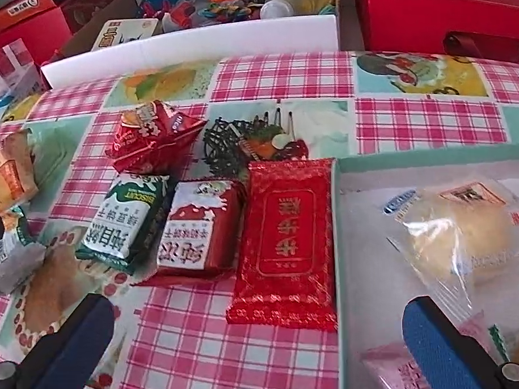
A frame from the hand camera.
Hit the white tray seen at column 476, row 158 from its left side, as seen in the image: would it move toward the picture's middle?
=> no
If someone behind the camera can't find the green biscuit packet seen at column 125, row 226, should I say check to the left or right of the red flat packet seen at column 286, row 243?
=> left
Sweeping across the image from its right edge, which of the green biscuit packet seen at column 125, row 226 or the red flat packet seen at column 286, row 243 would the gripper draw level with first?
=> the red flat packet
